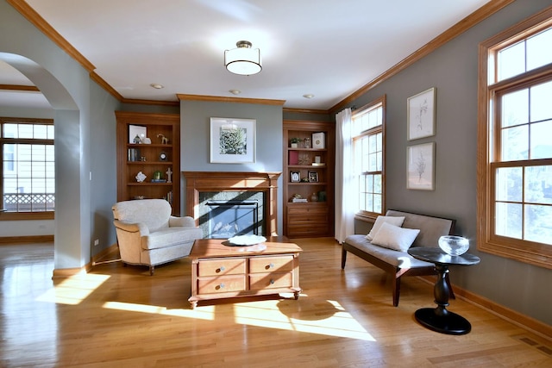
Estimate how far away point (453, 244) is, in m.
2.246
